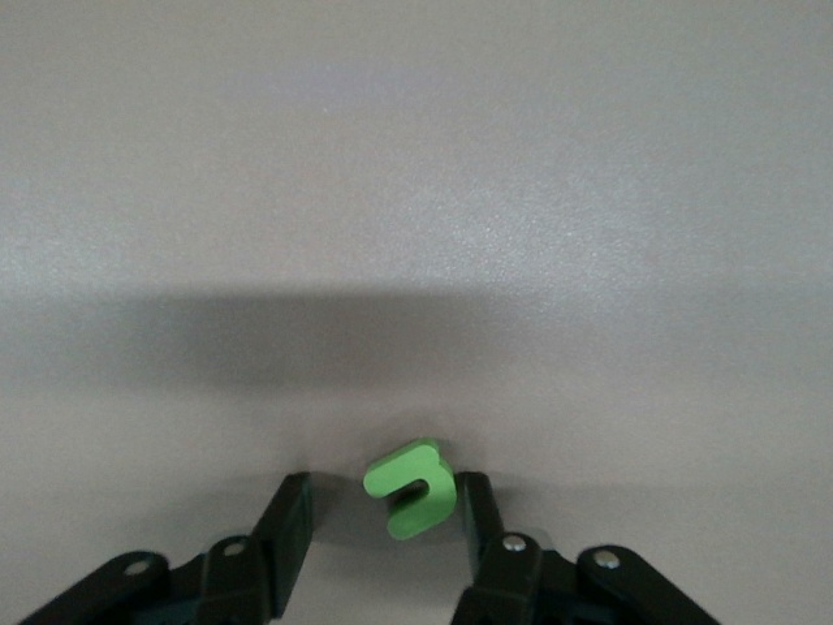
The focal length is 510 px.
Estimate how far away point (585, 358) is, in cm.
14.9
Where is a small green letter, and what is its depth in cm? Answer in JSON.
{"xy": [414, 462], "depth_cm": 14.5}
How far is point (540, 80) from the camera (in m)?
0.144
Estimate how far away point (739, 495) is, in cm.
15.1
